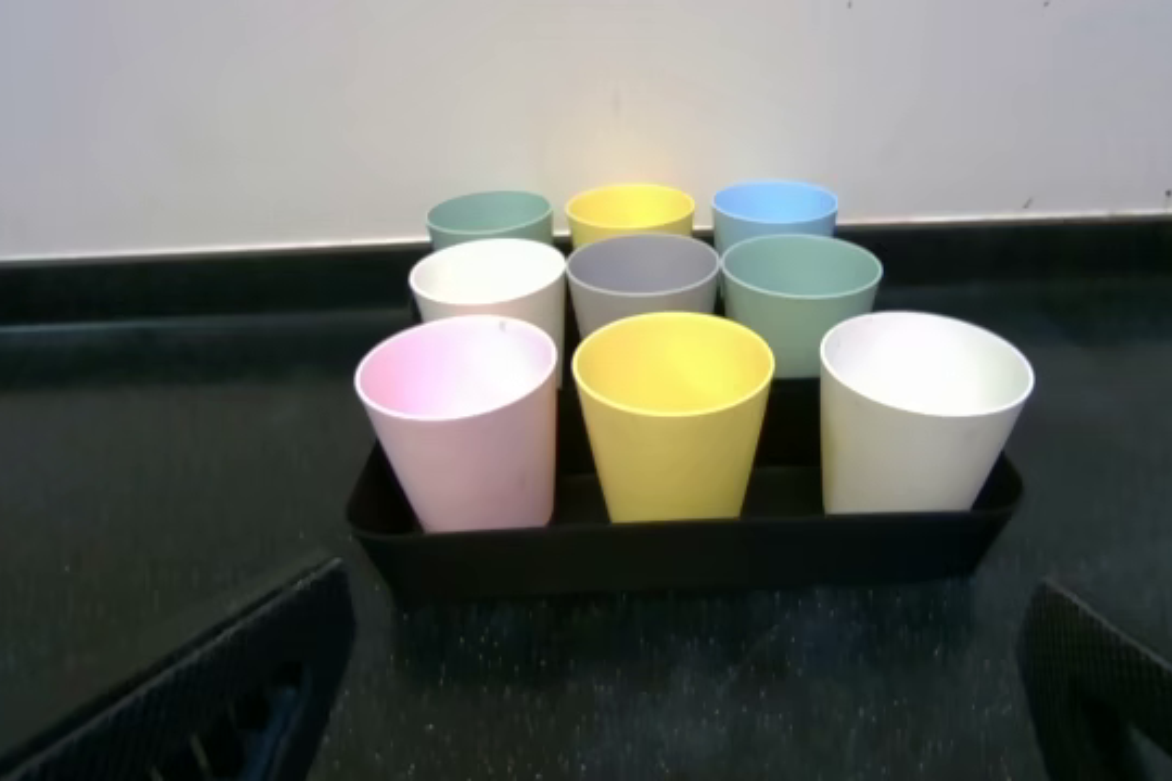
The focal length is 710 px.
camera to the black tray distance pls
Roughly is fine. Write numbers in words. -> eleven inches
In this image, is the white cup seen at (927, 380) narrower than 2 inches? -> no
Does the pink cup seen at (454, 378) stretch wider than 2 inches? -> yes
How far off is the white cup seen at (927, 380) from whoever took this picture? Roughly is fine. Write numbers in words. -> twelve inches
